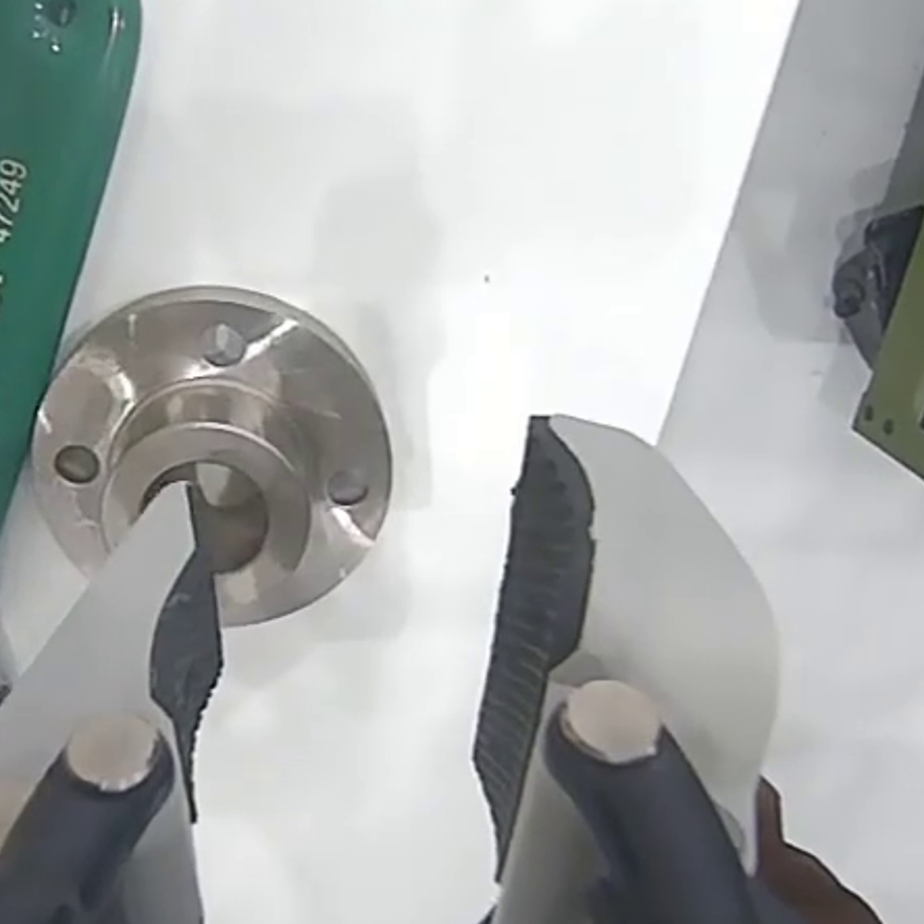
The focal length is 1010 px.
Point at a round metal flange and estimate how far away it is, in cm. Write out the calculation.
Pixel: (229, 390)
Opposite edges: (52, 384), (386, 513)
Size in pixels = √((386 - 52)² + (513 - 384)²) = 358 px
Physical size ≈ 5.5 cm
Depth = focal length · physical size / size in pixels = 1010 · 5.5 / 358 = 15.5 cm
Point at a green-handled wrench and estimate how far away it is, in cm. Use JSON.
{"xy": [53, 32], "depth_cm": 12.9}
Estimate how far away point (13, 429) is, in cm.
15.3
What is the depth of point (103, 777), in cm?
8.4
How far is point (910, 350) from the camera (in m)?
0.714
